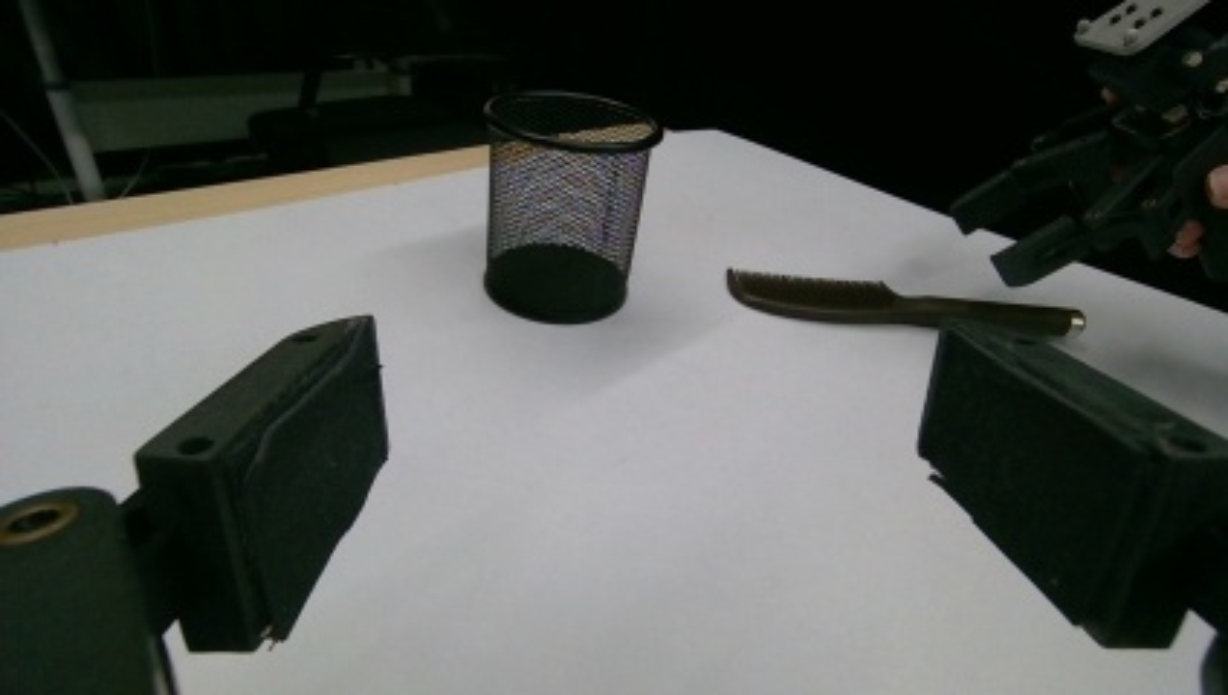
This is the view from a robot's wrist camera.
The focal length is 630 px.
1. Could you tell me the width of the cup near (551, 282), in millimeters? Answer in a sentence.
To fit around the cup near (551, 282), the fingers should spread 75 mm.
